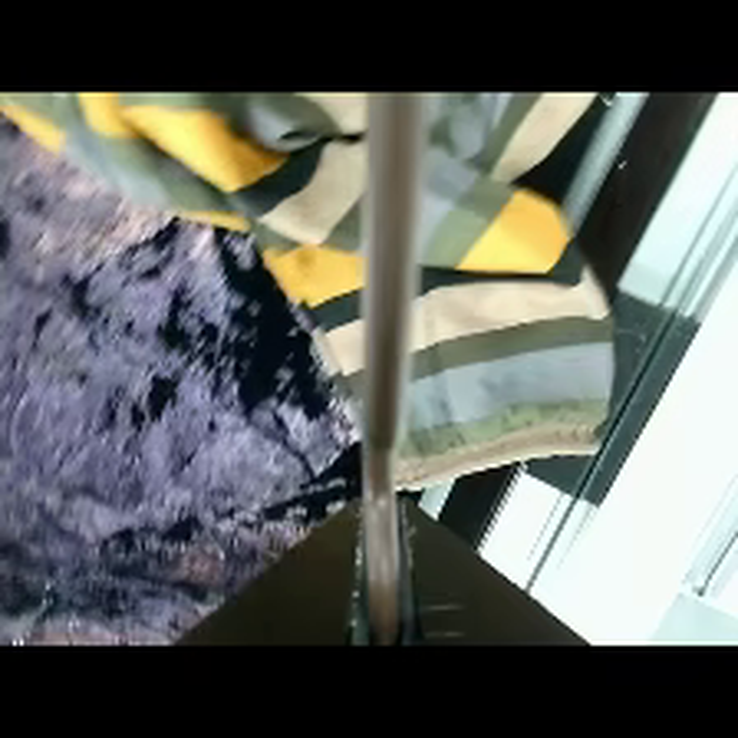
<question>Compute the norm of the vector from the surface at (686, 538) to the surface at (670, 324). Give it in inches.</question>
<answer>Approx. 3.9in.</answer>
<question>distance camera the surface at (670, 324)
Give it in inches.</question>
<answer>Approx. 13.5in.</answer>
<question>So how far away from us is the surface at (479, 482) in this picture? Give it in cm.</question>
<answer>Approx. 38.2cm.</answer>
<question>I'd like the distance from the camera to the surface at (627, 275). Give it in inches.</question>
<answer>Approx. 13.6in.</answer>
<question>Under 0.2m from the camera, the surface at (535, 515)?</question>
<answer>Nope.</answer>
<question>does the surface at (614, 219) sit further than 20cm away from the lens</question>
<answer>Yep.</answer>
